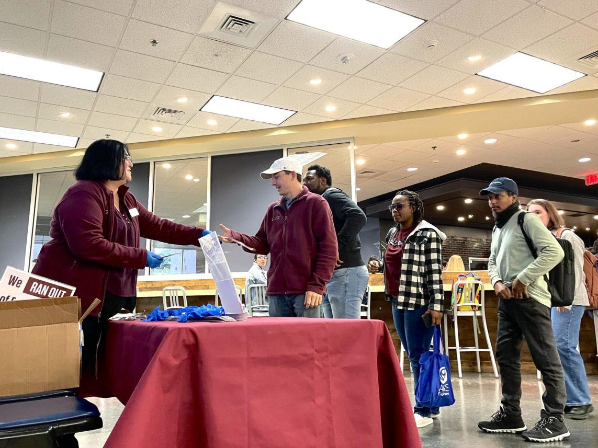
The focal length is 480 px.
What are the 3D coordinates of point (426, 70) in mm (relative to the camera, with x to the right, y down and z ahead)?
(1414, -1705, 5365)

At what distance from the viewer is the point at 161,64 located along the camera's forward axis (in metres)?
5.11

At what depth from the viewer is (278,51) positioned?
4.94 metres

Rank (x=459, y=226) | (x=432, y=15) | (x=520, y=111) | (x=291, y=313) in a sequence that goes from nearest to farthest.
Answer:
1. (x=291, y=313)
2. (x=432, y=15)
3. (x=520, y=111)
4. (x=459, y=226)

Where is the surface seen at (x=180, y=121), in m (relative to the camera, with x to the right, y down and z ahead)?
(-1.63, -1.41, 6.62)

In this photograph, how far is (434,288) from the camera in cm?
278

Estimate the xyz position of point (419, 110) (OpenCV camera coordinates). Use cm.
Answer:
(163, -154, 650)

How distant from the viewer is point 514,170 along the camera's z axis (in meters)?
9.49

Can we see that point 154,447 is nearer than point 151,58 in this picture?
Yes

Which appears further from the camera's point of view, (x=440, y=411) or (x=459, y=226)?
(x=459, y=226)

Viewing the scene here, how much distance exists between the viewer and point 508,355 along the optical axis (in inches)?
106

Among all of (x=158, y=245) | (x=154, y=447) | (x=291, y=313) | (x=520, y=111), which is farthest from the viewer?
(x=158, y=245)

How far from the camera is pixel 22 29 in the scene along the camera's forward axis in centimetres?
441

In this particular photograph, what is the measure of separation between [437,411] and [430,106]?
4.37m

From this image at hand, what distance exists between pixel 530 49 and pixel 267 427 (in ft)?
16.8

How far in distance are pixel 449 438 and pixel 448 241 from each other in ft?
36.4

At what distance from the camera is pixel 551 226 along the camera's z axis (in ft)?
10.9

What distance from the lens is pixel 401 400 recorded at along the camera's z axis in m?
1.30

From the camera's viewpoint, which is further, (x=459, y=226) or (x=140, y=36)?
(x=459, y=226)

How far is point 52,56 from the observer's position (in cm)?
490

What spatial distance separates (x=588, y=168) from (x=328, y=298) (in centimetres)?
855

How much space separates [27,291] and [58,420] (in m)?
0.47

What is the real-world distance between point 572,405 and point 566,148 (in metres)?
6.23
